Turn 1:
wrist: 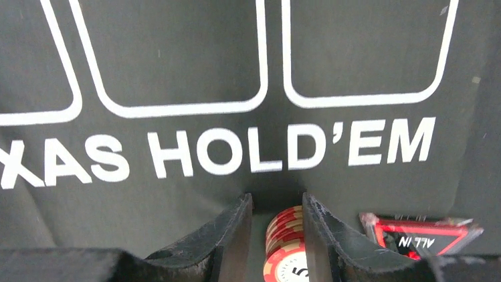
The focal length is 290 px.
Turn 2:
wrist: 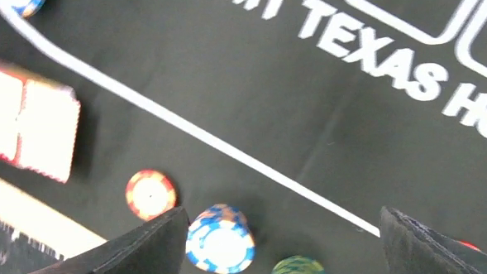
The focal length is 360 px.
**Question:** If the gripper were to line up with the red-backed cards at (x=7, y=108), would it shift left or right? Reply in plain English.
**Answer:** The red-backed cards at (x=7, y=108)? left.

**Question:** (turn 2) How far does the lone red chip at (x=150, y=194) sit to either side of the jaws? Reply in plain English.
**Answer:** 0.102 m to the left, approximately.

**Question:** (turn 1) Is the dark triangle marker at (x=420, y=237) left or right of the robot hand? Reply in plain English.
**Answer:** Hmm, right.

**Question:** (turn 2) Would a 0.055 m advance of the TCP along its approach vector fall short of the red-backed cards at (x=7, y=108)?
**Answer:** Yes.

